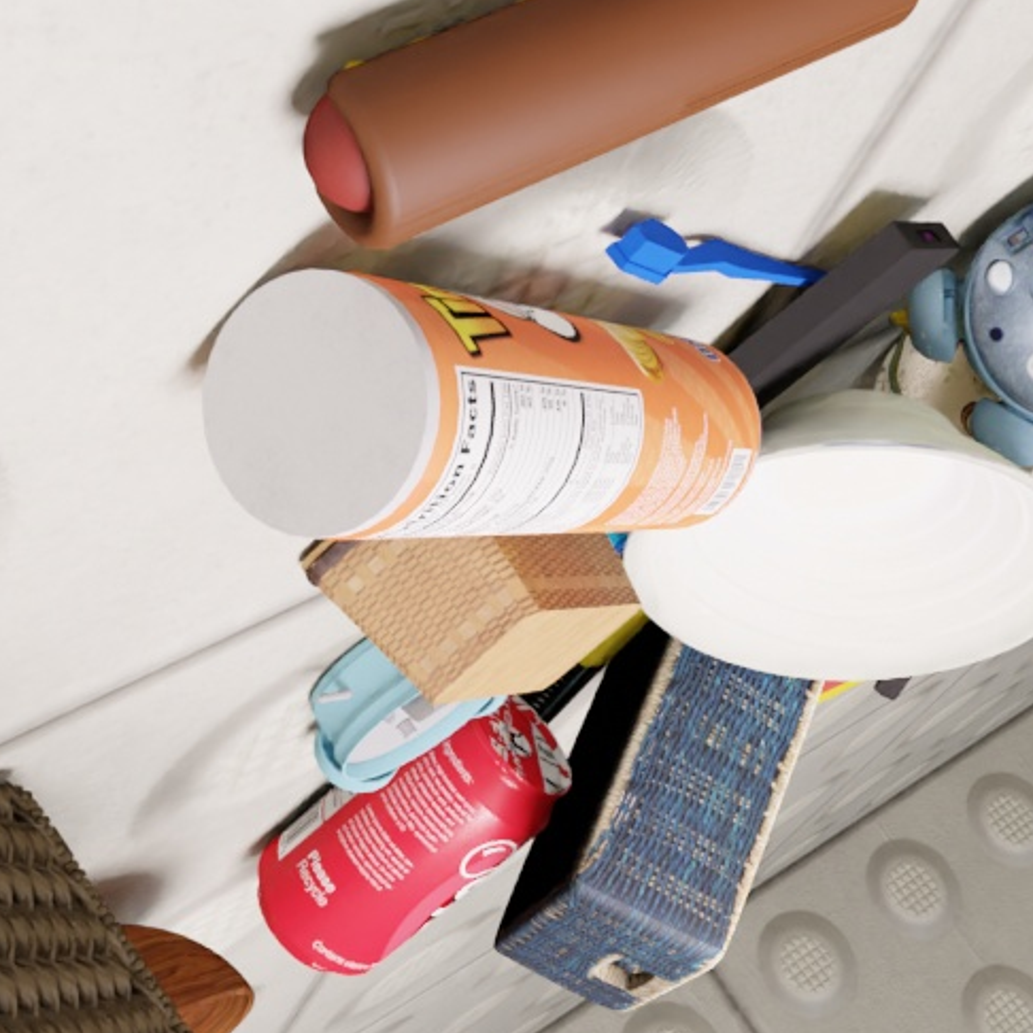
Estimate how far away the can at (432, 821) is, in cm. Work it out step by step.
Opposite edges: (276, 939), (547, 722)
Actual size parallel to the image plane ≈ 15.5 cm
Size in the image = √((547 − 276)² + (939 − 722)²) = 347 px
Focal length ≈ 1950 px
Distance = focal length × actual size ÷ size in the image = 1950 × 15.5 ÷ 347 = 87.1 cm
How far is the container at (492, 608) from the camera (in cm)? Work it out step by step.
Opposite edges: (318, 591), (628, 581)
Actual size parallel to the image plane ≈ 10.3 cm
Size in the image = √((628 − 318)² + (591 − 581)²) = 310 px
Distance = focal length × actual size ÷ size in the image = 1950 × 10.3 ÷ 310 = 64.8 cm
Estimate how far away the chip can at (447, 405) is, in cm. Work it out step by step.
Opposite edges: (201, 408), (760, 408)
Actual size parallel to the image plane ≈ 15.4 cm
Size in the image = 760 − 201 = 559 px
Distance = focal length × actual size ÷ size in the image = 1950 × 15.4 ÷ 559 = 53.7 cm
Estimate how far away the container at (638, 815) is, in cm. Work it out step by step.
Opposite edges: (725, 662), (591, 1003)
Actual size parallel to the image plane ≈ 16.4 cm
Size in the image = √((725 − 591)² + (1003 − 662)²) = 366 px
Distance = focal length × actual size ÷ size in the image = 1950 × 16.4 ÷ 366 = 87.4 cm
